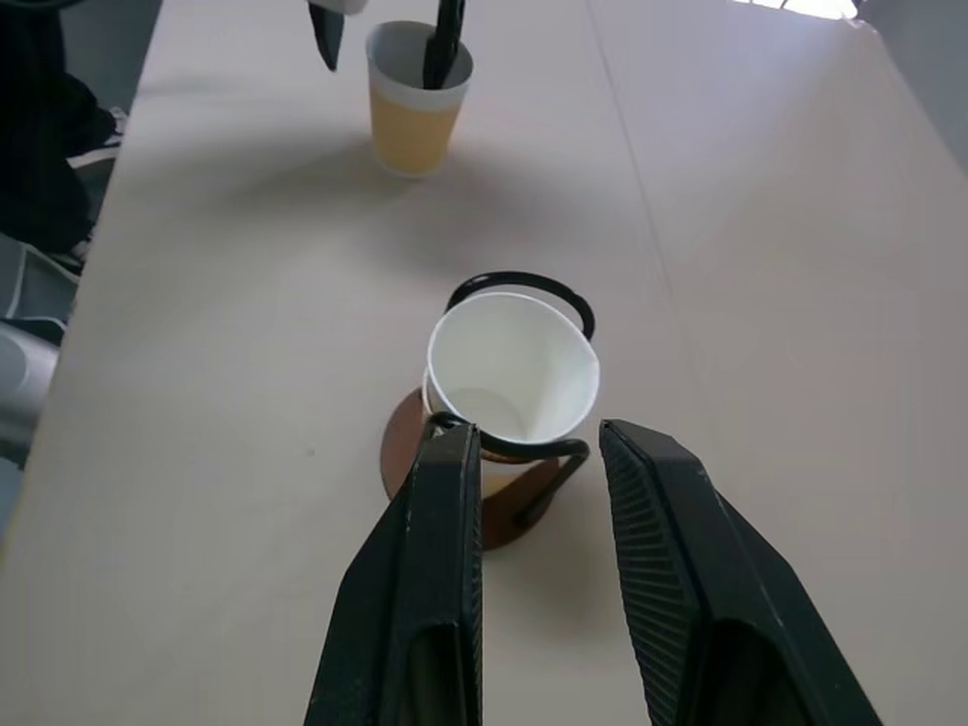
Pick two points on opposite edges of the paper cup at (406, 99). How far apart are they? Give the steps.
Real size ≈ 6.5 cm
Edge pixels: (371, 99), (462, 99)
Size in pixels = 462 - 371 = 91 px
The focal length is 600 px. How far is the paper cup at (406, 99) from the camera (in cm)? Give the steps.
Depth = focal length * real size / size in pixels = 600 * 6.5 / 91 = 42.9 cm
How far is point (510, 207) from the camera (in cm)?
48.7
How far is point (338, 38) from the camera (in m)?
0.385
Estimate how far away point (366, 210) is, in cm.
45.4
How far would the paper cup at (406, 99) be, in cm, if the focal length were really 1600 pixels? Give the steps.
Depth = focal length * real size / size in pixels = 1600 * 6.5 / 91 = 114.3 cm
